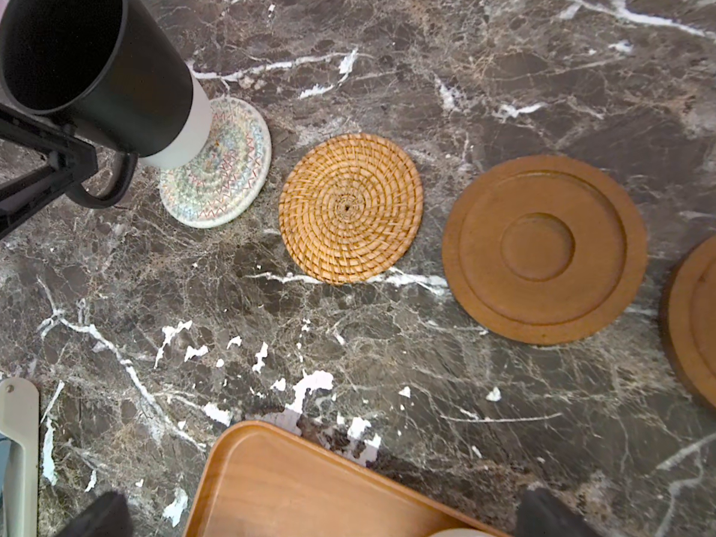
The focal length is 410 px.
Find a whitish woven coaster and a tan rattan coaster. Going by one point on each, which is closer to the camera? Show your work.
Whitish woven coaster: at (228, 184), depth ~ 32.4 cm
Tan rattan coaster: at (350, 207), depth ~ 29.0 cm
Compare the depths: 29.0 < 32.4
Closer to the camera: tan rattan coaster
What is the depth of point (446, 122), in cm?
28.6
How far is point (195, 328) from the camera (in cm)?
31.5
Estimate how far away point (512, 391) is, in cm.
24.0
